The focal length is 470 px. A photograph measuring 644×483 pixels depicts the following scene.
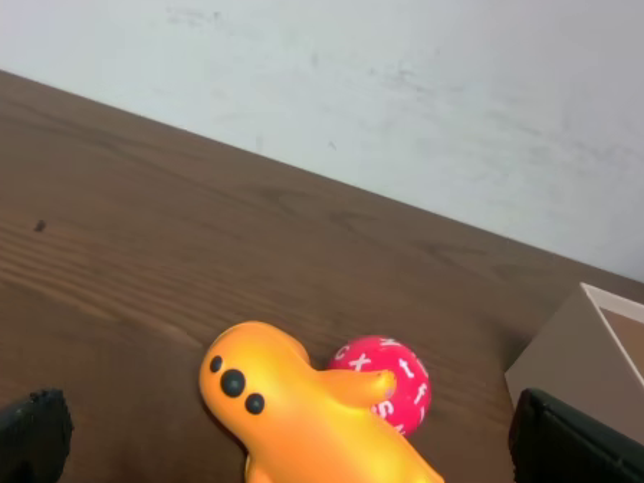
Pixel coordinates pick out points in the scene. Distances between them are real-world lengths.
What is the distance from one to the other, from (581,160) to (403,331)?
358mm

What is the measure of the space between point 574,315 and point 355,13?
0.371m

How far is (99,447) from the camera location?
22.8 cm

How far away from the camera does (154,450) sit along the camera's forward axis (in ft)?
0.783

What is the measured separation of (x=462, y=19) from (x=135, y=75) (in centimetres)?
37.8

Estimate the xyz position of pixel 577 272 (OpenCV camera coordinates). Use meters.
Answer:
(0.333, 0.041, 0.639)

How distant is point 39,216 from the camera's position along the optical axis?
35.7cm

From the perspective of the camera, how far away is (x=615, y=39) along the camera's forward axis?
0.523 metres

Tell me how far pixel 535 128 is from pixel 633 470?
572mm

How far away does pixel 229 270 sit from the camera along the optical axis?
15.19 inches

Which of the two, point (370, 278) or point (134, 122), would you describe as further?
point (134, 122)

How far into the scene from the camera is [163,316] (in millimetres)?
317

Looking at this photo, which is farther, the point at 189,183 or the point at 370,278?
the point at 189,183

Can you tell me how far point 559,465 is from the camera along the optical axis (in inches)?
3.34

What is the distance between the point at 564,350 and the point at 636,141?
362 millimetres

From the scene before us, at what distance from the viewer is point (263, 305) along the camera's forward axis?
0.365m

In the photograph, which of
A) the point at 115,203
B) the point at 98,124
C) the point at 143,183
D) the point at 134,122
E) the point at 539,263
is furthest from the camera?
the point at 539,263

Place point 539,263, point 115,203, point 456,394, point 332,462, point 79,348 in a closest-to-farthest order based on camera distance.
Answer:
1. point 332,462
2. point 79,348
3. point 456,394
4. point 115,203
5. point 539,263

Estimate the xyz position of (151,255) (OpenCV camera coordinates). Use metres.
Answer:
(-0.138, 0.011, 0.366)

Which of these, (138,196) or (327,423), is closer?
(327,423)

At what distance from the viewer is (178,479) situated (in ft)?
0.758

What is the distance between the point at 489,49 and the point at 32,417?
1.843 ft

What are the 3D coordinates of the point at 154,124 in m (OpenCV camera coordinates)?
(-0.211, -0.147, 0.571)
